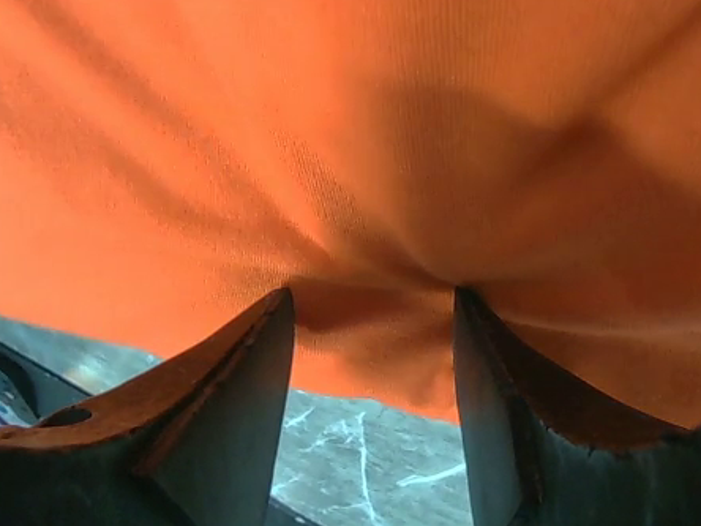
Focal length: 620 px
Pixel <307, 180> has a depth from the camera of 0.126 metres.
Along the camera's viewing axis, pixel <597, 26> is 0.085 metres out.
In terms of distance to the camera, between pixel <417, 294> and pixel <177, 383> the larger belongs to pixel <417, 294>.
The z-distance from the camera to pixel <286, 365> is 0.141 metres.
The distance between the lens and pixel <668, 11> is 0.080 metres.
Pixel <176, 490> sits 0.075 metres from the camera.
